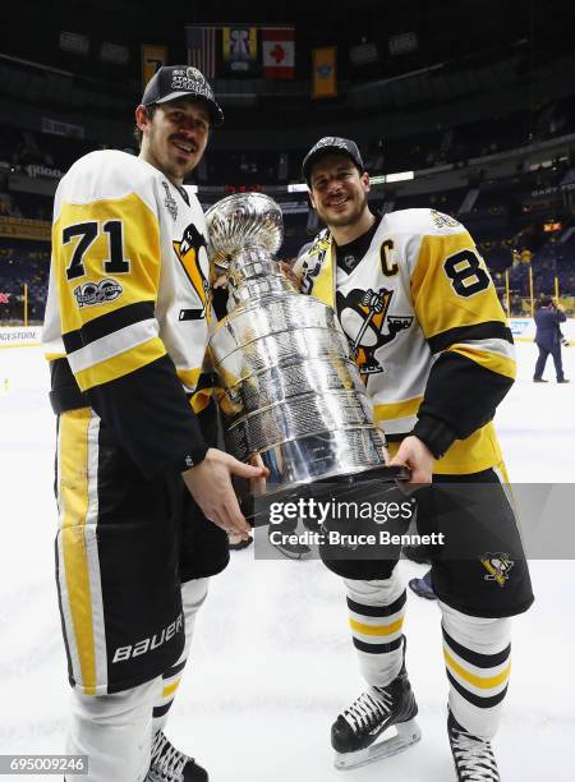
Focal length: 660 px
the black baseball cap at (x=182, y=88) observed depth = 1.67 meters
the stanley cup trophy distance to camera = 1.70 meters
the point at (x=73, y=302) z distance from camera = 1.42 meters
